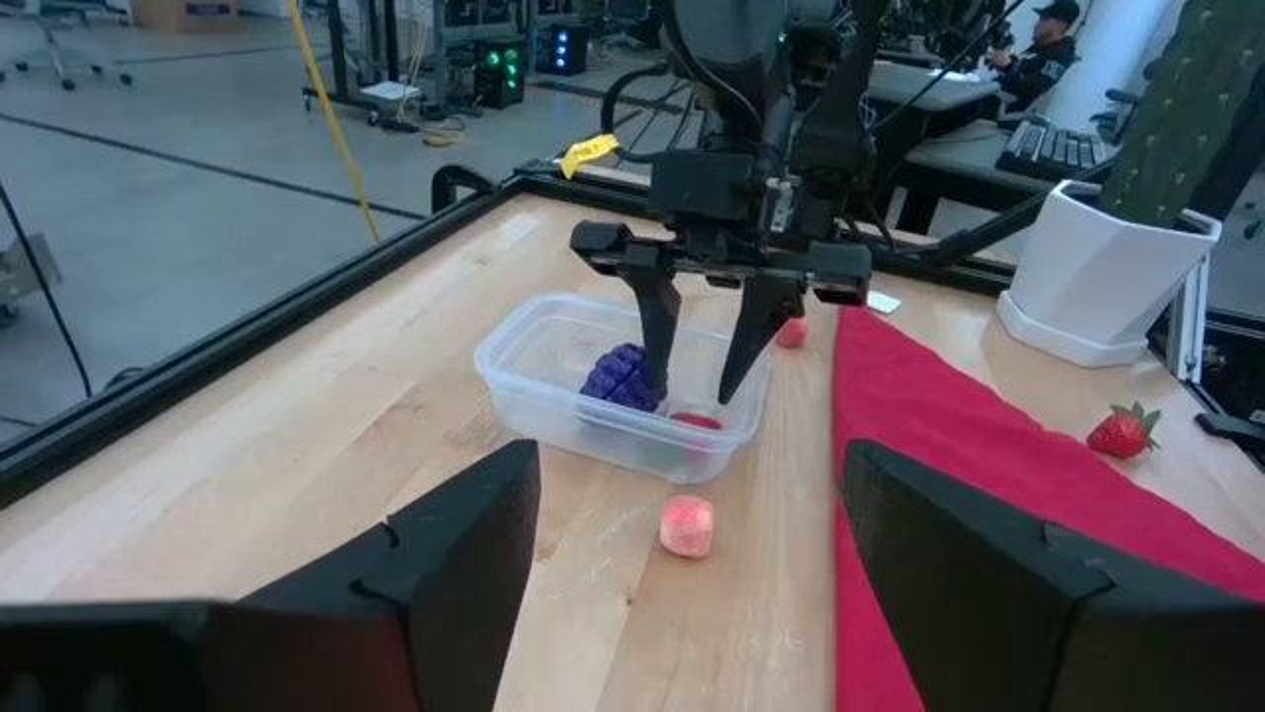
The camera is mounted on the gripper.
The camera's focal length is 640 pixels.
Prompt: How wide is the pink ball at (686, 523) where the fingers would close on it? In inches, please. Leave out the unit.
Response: 1.0

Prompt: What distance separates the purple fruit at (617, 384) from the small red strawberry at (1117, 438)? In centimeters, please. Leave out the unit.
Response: 37.5

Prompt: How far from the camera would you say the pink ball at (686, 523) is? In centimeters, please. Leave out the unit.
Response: 32.5

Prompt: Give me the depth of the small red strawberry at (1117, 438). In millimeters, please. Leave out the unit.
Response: 466

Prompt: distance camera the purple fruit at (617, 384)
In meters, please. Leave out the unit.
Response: 0.397

